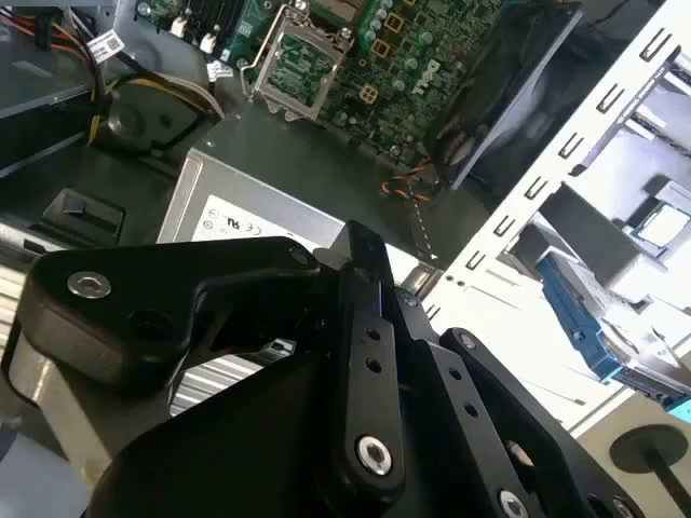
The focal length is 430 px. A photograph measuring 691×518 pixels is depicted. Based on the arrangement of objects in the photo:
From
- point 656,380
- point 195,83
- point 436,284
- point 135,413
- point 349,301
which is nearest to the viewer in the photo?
point 135,413

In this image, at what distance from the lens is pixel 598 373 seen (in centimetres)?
27.2

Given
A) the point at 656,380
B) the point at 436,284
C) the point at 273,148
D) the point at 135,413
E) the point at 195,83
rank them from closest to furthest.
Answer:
the point at 135,413 → the point at 436,284 → the point at 273,148 → the point at 656,380 → the point at 195,83

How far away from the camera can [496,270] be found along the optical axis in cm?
28.3

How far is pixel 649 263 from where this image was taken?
246 mm

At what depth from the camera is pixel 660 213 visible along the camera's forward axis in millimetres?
365

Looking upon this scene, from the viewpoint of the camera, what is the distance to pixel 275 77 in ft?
1.029

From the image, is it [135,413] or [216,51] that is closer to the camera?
[135,413]

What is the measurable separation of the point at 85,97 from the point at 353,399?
30.6cm

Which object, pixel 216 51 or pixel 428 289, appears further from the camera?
pixel 216 51

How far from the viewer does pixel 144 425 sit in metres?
0.064

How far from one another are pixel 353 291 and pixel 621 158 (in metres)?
0.347

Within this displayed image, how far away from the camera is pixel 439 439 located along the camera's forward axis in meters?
0.077

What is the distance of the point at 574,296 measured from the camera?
32.5cm

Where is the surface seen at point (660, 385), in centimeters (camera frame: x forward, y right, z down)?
(28.4, 21.2, 8.6)

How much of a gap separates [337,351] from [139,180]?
31.4cm

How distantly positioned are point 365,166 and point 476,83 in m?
0.102

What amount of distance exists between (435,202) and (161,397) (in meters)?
0.243

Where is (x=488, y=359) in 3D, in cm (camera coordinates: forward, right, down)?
(10.6, 3.6, 2.5)

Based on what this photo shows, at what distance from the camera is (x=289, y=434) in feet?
0.222

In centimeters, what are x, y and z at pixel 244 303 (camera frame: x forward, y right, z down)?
(9.7, -2.3, 1.0)

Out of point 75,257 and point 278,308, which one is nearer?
point 75,257

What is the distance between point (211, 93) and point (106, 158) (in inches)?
3.96
